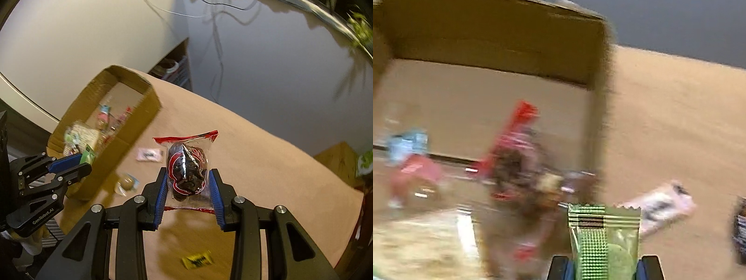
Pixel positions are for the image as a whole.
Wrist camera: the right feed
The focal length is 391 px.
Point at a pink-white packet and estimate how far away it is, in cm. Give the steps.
Location: (660, 207)
Edges: (650, 191), (668, 224)
Size in pixels = sqrt((668 - 650)**2 + (224 - 191)**2) = 38 px
Real size ~ 2.3 cm
Depth = focal length * real size / size in pixels = 391 * 2.3 / 38 = 23.7 cm
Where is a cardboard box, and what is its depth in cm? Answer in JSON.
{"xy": [497, 20], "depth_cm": 23.1}
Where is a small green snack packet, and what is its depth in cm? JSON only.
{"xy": [604, 271], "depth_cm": 12.1}
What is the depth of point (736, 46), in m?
0.767
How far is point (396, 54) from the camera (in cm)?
25.2
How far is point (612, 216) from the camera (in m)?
0.127
